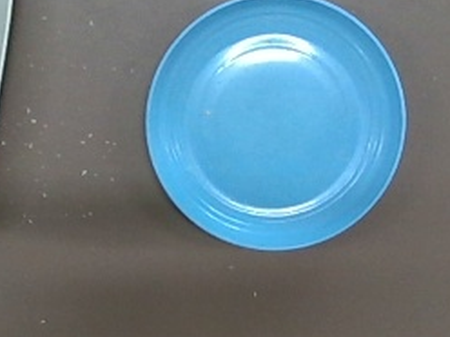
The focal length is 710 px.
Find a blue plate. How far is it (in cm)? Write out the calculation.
Position in the image: (276, 116)
Edges: (147, 121), (405, 121)
Apparent size = 405 - 147 = 258 px
Real size ~ 19.6 cm
Distance from the camera = focal length * real size / apparent size = 710 * 19.6 / 258 = 53.9 cm
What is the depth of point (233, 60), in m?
0.543
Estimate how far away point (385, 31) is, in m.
0.555
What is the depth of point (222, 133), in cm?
55.1
